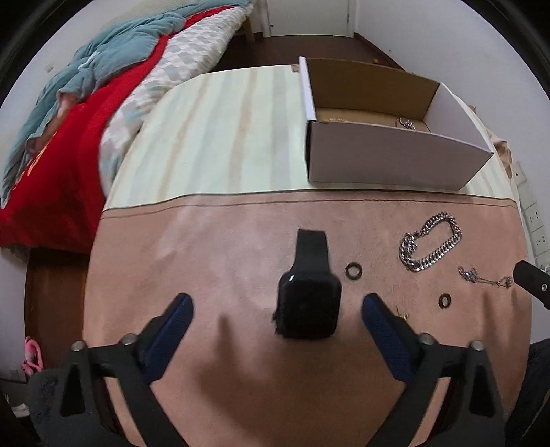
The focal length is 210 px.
Q1. Which is closest to the camera between the box at pixel (395, 161) and the surface at (287, 80)?
1) the surface at (287, 80)
2) the box at pixel (395, 161)
A1. 2)

Q2. Which one's nearer, the surface at (384, 157) or the surface at (281, 62)?
1) the surface at (384, 157)
2) the surface at (281, 62)
A2. 1)

Q3. How far away from the viewer does the surface at (175, 190) sit?
1) 111 mm
2) 195 mm
3) 345 mm
4) 609 mm
A3. 2)

Q4. Which of the two, the surface at (398, 290) or the surface at (138, 213), is further from the camera?
1) the surface at (138, 213)
2) the surface at (398, 290)
A4. 1)

